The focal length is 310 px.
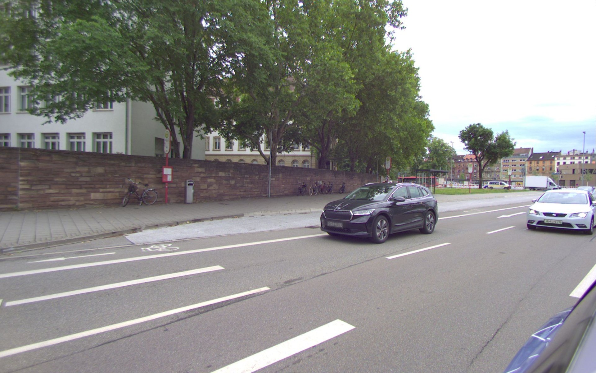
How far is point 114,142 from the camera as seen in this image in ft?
71.4

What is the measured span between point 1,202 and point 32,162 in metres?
1.64

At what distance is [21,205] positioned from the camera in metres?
11.3

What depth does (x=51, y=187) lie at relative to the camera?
11.9m

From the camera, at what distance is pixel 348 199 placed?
9.20 metres

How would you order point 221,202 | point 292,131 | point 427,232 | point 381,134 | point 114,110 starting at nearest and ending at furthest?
point 427,232 → point 221,202 → point 114,110 → point 292,131 → point 381,134

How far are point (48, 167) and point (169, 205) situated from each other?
4708 mm

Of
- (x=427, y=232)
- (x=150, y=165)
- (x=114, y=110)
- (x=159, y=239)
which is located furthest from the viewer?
(x=114, y=110)

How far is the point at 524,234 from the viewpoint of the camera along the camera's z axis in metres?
9.75

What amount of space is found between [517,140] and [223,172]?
175 feet

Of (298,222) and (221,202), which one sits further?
(221,202)

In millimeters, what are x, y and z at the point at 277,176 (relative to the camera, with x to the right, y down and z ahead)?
(-1226, -431, 22234)

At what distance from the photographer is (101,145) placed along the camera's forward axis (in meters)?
26.1

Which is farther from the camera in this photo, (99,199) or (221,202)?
(221,202)

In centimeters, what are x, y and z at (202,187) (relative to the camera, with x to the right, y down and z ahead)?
(-510, 25, 1717)

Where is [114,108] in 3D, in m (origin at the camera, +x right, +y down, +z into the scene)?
(-12.64, -5.07, 21.75)

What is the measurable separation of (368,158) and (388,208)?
4142cm

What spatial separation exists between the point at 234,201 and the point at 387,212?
34.8ft

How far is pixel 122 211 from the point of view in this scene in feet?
40.0

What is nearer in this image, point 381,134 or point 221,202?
point 221,202

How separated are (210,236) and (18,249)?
4.23 m

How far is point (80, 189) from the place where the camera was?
41.6 ft

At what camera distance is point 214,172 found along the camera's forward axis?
17774 mm
